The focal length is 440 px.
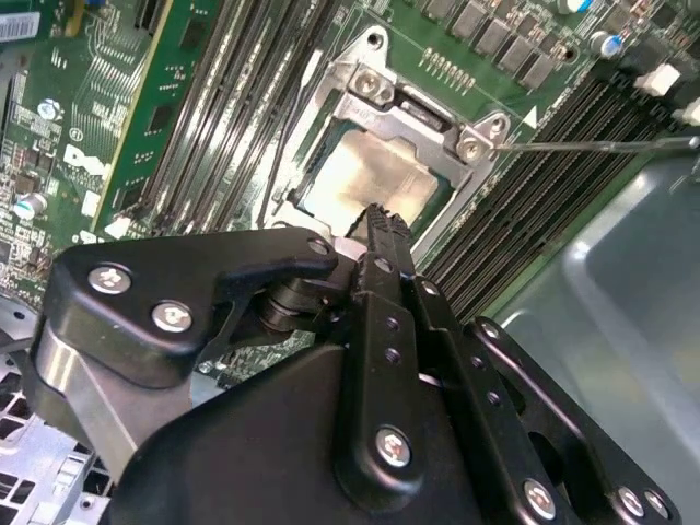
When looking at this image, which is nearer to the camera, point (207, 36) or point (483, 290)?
point (207, 36)

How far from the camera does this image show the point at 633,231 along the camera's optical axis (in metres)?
0.172

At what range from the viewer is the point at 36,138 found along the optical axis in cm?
16.8

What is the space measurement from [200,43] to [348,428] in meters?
0.132

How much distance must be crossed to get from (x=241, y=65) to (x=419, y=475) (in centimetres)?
14.3

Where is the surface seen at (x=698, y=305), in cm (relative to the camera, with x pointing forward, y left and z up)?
(13.7, -11.2, -1.4)

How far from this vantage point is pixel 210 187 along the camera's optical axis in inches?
6.97

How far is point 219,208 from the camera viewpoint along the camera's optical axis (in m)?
0.182

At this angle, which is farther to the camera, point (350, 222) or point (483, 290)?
point (483, 290)

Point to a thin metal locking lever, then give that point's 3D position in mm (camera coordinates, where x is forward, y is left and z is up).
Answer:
(596, 143), at (166, -96, 45)

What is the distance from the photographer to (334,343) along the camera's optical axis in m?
0.096

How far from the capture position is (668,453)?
0.407ft

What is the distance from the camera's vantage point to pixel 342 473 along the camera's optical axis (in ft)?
0.198

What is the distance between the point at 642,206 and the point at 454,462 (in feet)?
0.499

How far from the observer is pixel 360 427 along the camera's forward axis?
0.063m

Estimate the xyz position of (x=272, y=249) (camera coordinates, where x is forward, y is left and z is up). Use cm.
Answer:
(10.2, 1.8, 0.2)

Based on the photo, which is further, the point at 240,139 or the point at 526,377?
the point at 240,139

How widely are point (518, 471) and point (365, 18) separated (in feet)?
0.461
